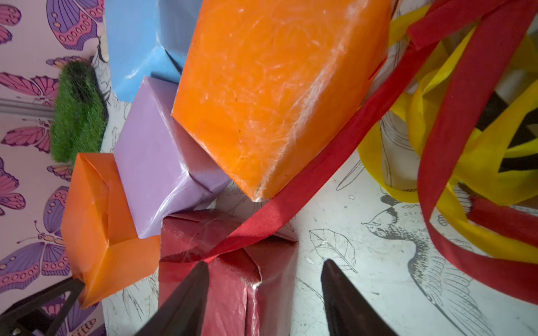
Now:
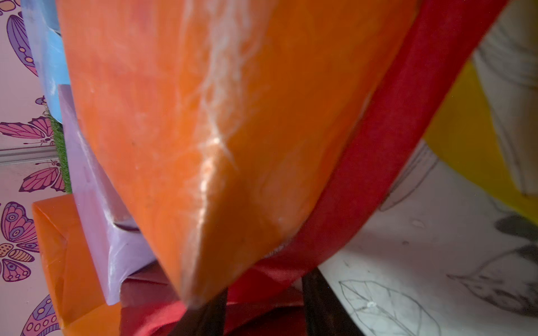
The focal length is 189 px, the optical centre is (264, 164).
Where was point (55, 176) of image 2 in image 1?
[40, 136]
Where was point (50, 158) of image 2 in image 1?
[38, 117]
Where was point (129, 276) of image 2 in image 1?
[170, 214]
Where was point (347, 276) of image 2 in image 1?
[314, 227]
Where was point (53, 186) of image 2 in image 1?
[37, 145]
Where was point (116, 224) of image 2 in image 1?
[189, 173]
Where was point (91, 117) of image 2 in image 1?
[196, 109]
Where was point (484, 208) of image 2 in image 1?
[377, 191]
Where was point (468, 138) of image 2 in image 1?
[374, 160]
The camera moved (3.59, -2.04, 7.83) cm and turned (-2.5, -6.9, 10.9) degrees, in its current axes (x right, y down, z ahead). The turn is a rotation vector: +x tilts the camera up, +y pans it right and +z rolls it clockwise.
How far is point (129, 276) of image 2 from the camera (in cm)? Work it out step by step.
In image 1: (170, 214)
Lens distortion: small, but non-square pixels can throw off triangulation
Depth by eye ≈ 14.5 cm
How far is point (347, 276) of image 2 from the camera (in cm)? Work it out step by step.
In image 1: (314, 227)
Lens distortion: small, but non-square pixels can throw off triangulation
Depth by eye ≈ 10.5 cm
